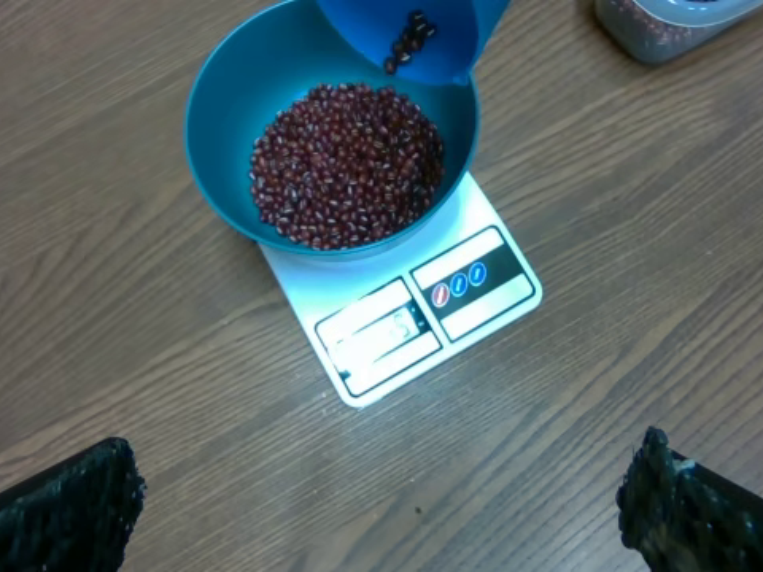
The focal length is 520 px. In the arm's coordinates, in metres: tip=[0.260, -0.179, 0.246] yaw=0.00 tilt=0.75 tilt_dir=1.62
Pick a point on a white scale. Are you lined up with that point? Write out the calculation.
White scale: at (395, 309)
Going straight down, the gripper lands at: (406, 450)
Offset right in the image ≈ -0.008 m
Offset up in the image ≈ 0.090 m
Image right, in the arm's axes = (cos(yaw), sin(yaw)) = (cos(0.00), sin(0.00)) = (1.000, 0.000)
Image up, in the arm's axes = (-sin(yaw), cos(yaw)) = (0.000, 1.000)
Move = offset right · image right + offset up · image up = -0.008 · (1.000, 0.000) + 0.090 · (0.000, 1.000) = (-0.008, 0.090) m
New position = tip + move = (0.260, -0.179) + (-0.008, 0.090) = (0.252, -0.089) m
Length of the move = √((-0.008)² + 0.090²) = 0.090 m
Lined up (within 0.02 m)? 0.090 ≥ 0.02, so no
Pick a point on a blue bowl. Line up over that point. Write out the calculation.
Blue bowl: at (285, 54)
Going straight down, the gripper lands at: (406, 450)
Offset right in the image ≈ -0.078 m
Offset up in the image ≈ 0.245 m
Image right, in the arm's axes = (cos(yaw), sin(yaw)) = (cos(0.00), sin(0.00)) = (1.000, 0.000)
Image up, in the arm's axes = (-sin(yaw), cos(yaw)) = (0.000, 1.000)
Move = offset right · image right + offset up · image up = -0.078 · (1.000, 0.000) + 0.245 · (0.000, 1.000) = (-0.078, 0.245) m
New position = tip + move = (0.260, -0.179) + (-0.078, 0.245) = (0.182, 0.066) m
Length of the move = √((-0.078)² + 0.245²) = 0.257 m
Lined up to begin with (within 0.02 m)? 0.257 ≥ 0.02, so no
